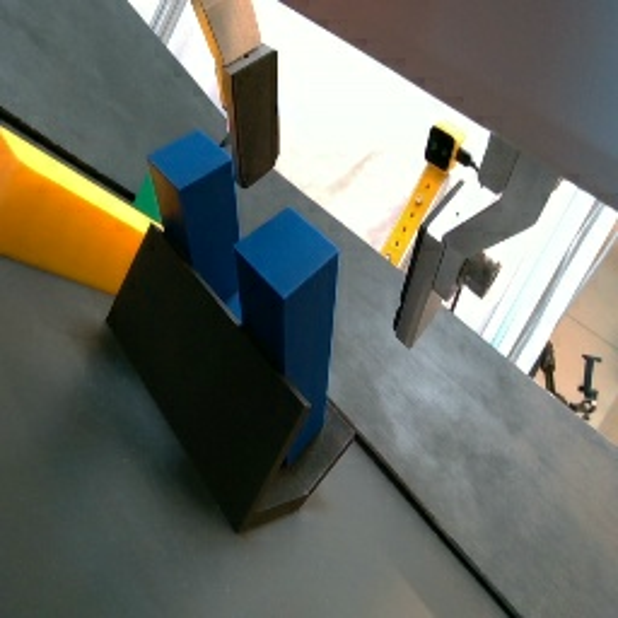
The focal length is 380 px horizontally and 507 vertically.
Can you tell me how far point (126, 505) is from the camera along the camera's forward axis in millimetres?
125

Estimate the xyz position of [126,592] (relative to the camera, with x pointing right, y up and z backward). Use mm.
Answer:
(-48, -58, -103)

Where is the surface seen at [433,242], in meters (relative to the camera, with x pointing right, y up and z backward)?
(0.036, 0.014, -0.103)

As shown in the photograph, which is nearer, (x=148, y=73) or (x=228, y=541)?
(x=228, y=541)

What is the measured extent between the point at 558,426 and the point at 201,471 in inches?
15.23

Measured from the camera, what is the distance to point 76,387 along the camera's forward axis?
15.1cm

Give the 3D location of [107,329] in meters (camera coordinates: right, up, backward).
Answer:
(-0.105, -0.007, -0.203)

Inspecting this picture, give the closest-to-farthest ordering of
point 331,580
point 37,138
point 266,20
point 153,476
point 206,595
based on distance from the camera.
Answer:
point 206,595 → point 153,476 → point 331,580 → point 37,138 → point 266,20

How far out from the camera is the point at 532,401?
405mm

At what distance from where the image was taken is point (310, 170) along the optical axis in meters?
0.701

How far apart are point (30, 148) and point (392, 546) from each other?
0.906 ft

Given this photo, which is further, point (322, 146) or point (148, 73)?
point (322, 146)

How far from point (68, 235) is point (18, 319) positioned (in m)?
0.058

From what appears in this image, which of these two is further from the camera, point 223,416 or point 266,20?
point 266,20

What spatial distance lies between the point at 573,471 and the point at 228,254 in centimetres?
37.0

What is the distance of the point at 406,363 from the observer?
42.3 cm

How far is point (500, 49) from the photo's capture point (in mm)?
61

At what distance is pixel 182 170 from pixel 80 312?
0.267 feet

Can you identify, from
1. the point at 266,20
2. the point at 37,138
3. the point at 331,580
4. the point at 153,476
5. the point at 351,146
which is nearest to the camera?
the point at 153,476

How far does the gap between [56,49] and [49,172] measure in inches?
11.92

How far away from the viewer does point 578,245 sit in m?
0.483

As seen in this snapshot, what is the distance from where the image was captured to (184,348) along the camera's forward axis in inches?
7.03

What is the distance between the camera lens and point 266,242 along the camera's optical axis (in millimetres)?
150
